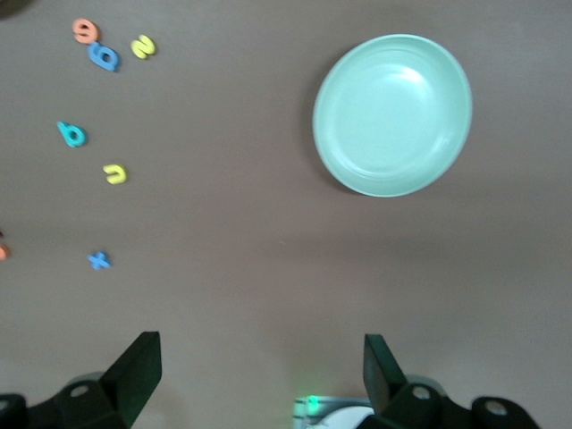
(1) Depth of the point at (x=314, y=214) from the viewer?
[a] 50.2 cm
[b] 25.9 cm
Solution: a
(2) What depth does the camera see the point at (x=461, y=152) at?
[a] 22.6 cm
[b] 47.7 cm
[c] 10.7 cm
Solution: b
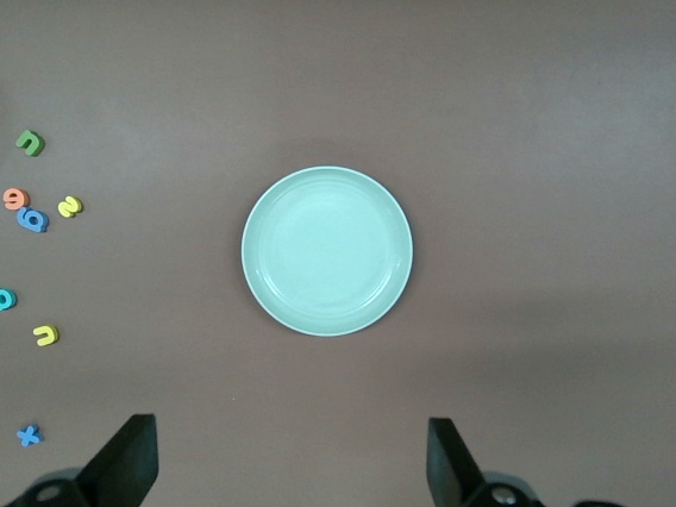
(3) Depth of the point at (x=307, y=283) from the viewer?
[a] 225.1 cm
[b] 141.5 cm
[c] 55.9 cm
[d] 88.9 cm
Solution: c
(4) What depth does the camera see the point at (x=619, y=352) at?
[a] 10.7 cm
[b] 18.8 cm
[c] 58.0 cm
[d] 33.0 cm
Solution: c
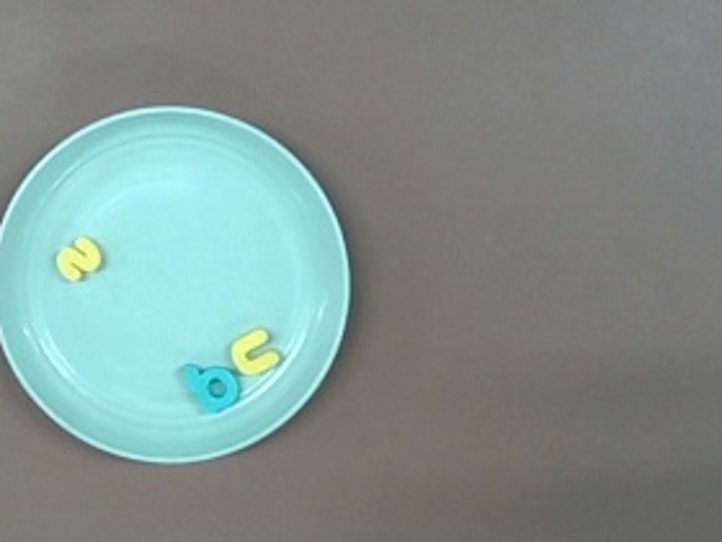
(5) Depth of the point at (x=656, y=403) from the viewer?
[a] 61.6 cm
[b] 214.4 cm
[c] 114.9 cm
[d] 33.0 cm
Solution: a
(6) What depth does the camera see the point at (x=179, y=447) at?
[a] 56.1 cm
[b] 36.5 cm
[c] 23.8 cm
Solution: a
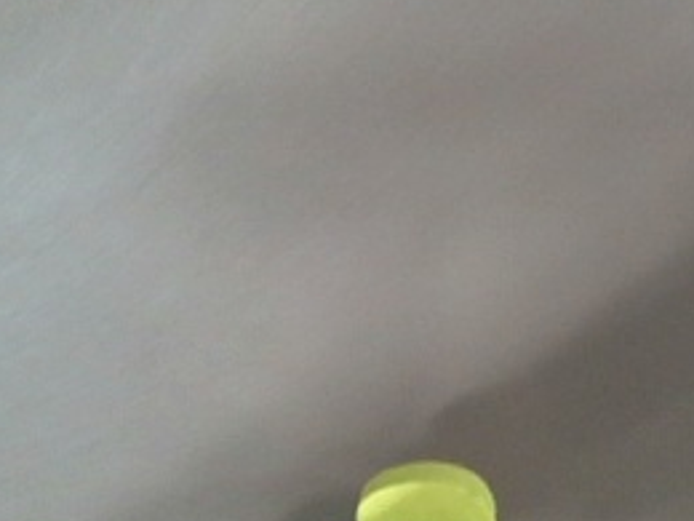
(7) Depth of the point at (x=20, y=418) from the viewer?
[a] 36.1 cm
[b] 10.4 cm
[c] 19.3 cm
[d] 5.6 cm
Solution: c
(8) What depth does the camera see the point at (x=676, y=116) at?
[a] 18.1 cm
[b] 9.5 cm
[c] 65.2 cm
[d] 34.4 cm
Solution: a
